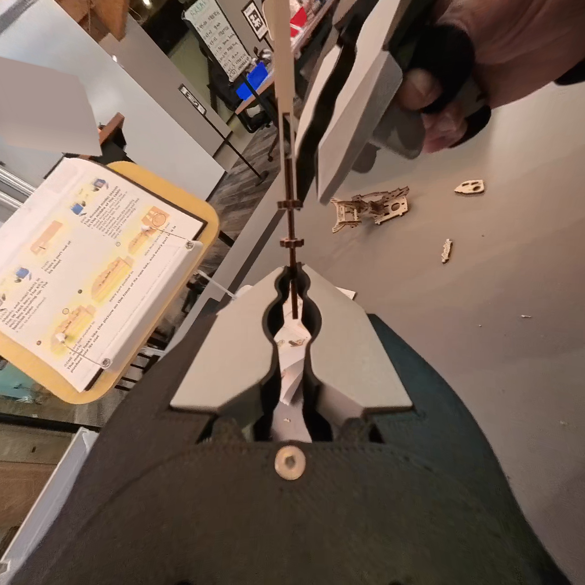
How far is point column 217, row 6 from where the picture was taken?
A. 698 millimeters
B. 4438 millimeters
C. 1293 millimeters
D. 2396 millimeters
C. 1293 millimeters
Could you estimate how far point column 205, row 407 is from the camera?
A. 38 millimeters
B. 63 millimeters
B. 63 millimeters
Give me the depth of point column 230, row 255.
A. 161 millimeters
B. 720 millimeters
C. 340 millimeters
B. 720 millimeters
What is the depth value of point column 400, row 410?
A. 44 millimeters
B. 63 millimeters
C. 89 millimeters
B. 63 millimeters
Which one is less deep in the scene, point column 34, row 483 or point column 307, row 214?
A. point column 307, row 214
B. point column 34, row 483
A. point column 307, row 214
